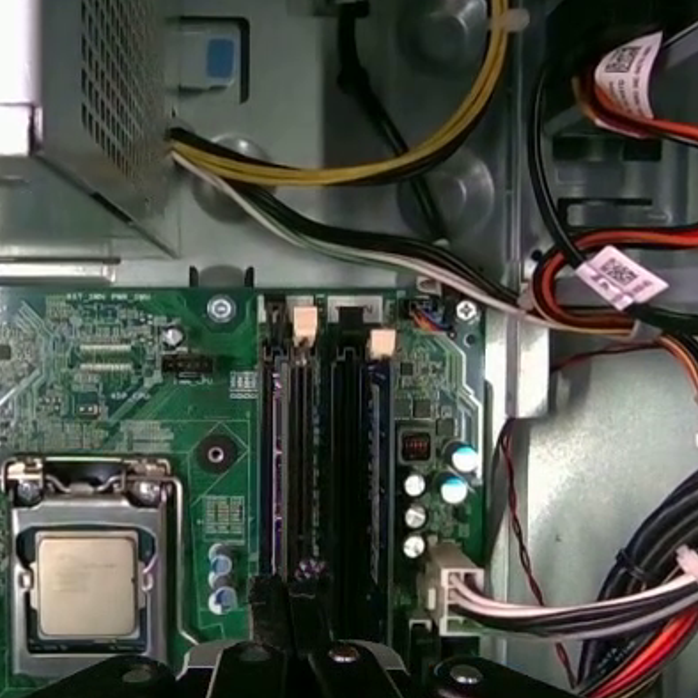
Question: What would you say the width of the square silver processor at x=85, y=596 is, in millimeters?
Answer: 30 millimeters

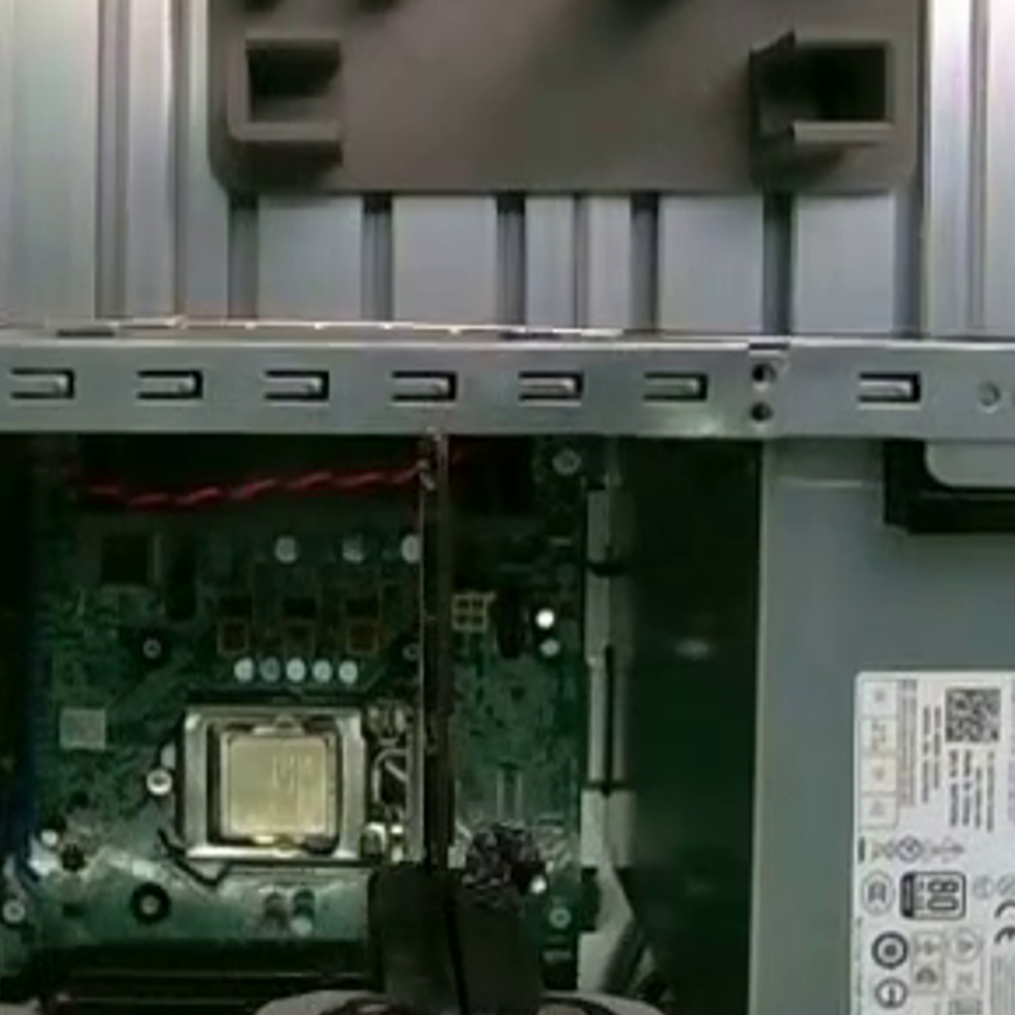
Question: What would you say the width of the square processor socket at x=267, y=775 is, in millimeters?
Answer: 51 millimeters

